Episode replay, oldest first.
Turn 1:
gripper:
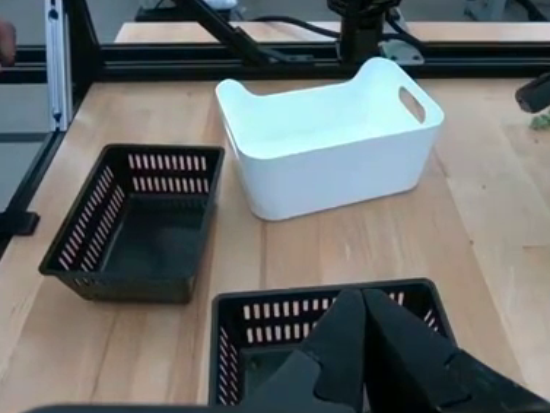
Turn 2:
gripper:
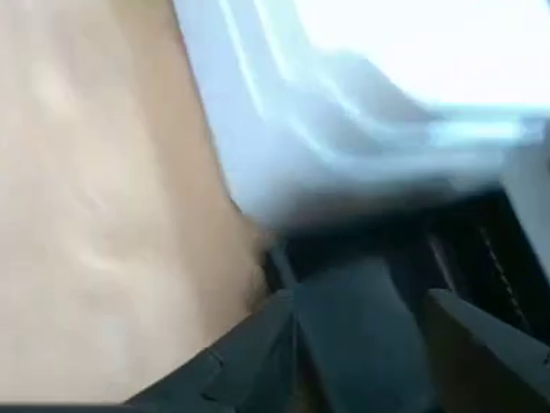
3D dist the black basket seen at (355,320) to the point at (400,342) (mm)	30
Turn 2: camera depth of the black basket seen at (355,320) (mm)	228
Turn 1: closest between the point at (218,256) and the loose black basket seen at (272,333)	loose black basket seen at (272,333)
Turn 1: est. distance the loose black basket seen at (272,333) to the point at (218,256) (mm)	101
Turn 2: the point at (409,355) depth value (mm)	234
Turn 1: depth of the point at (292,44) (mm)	678
